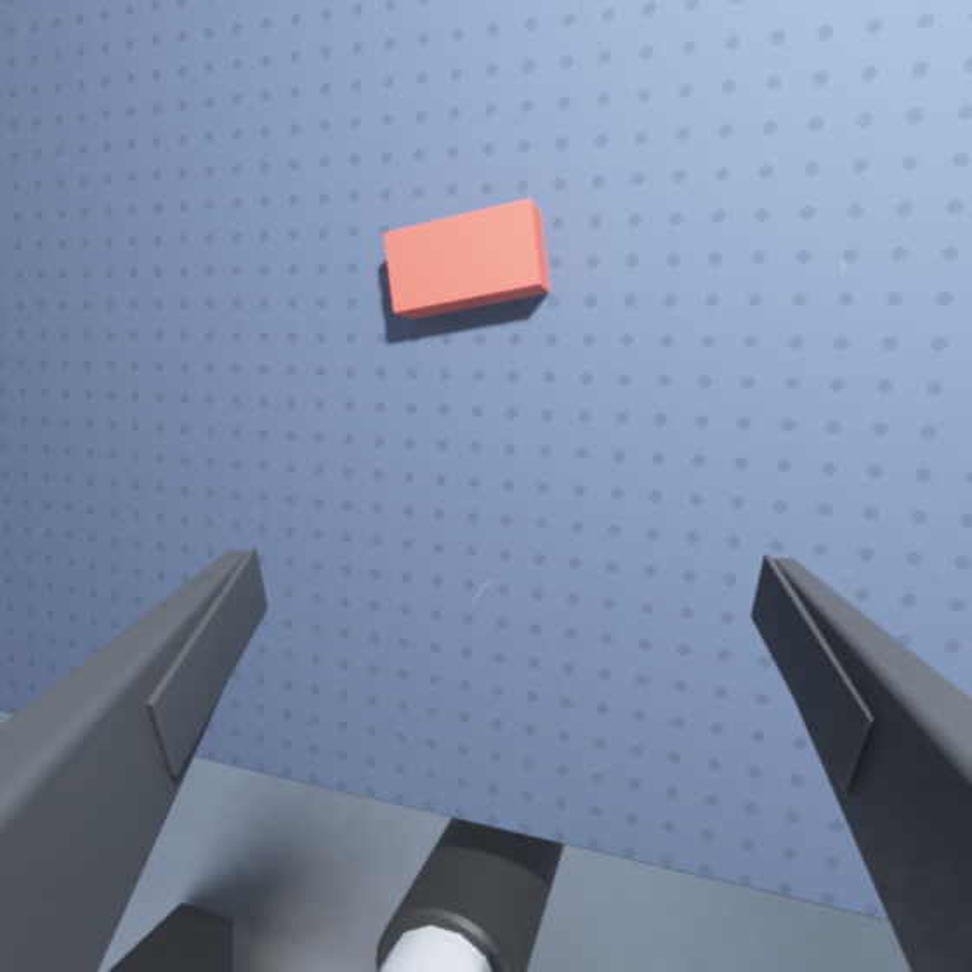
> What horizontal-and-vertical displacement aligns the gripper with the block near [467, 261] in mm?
Shift 22 mm left and 24 mm up.
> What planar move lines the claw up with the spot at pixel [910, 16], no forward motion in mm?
Roughly 178 mm right and 129 mm up.
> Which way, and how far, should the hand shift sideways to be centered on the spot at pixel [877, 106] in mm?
About 168 mm right, I think.
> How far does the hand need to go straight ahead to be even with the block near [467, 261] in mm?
Roughly 254 mm.
